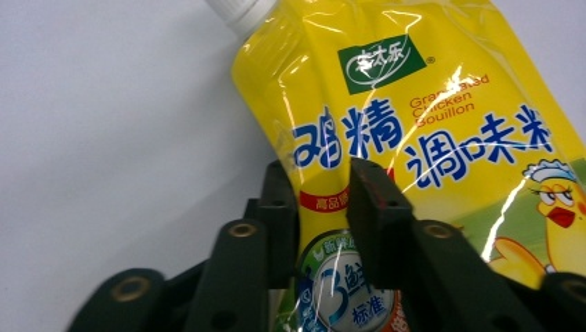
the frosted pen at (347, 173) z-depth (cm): Not found.
camera-to-surface at (360, 114) distance (cm): 9.4
range to the surface at (442, 87) (cm): 9.4
3D dist the surface at (281, 238) to the pouch at (415, 118) (cm): 5.5
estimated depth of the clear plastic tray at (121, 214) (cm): Not in this picture.
